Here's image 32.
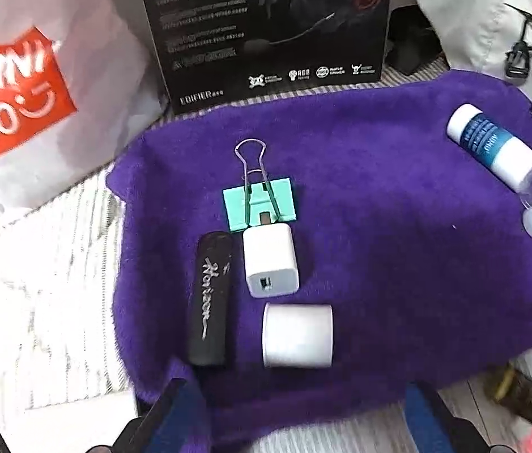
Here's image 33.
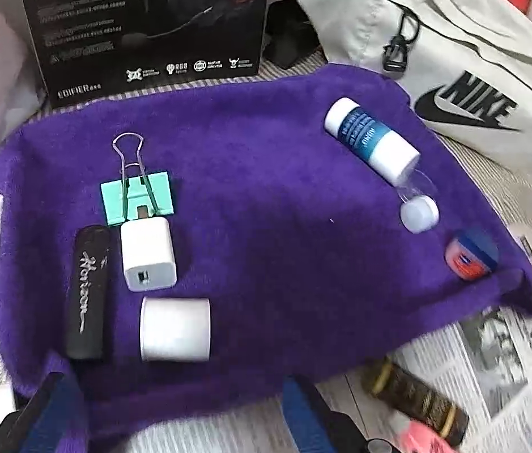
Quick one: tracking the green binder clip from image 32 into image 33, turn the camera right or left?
left
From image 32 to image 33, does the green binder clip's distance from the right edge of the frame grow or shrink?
grow
